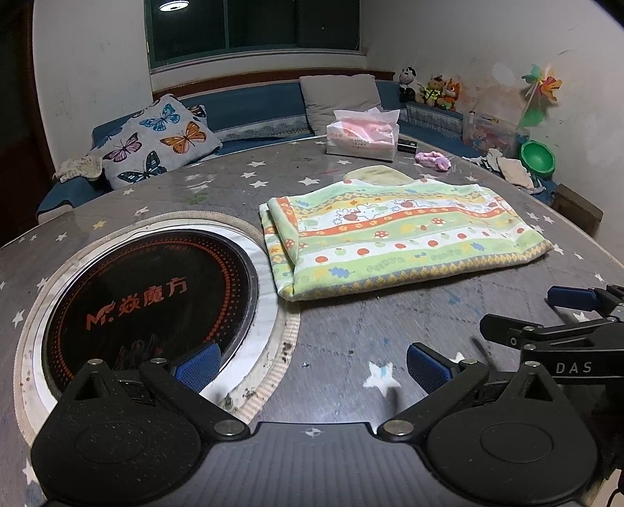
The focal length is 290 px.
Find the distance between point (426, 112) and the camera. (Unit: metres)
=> approximately 1.80 m
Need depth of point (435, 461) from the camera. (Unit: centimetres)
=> approximately 4 cm
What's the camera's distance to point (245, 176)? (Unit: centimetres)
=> approximately 42 cm
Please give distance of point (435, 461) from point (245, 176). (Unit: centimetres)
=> approximately 43 cm
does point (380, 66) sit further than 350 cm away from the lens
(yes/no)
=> no
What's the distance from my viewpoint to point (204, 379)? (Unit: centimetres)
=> approximately 12 cm
